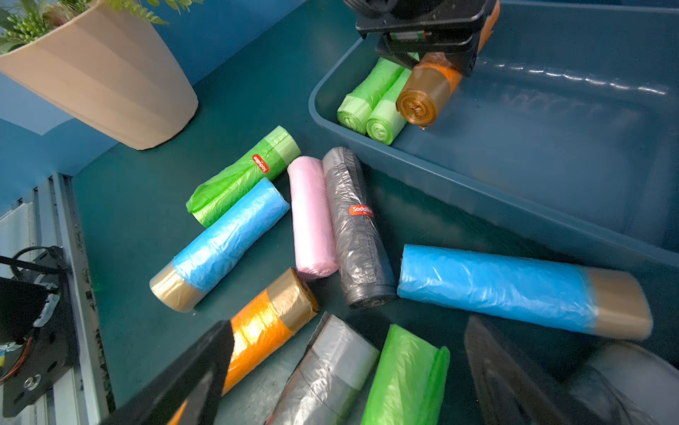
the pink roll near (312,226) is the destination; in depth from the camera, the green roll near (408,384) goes farther
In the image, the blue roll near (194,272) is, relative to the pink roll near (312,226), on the left.
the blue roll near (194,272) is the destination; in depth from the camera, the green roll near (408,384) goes farther
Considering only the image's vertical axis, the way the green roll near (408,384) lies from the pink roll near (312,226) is down.
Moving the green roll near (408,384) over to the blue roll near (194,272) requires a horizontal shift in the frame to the left.
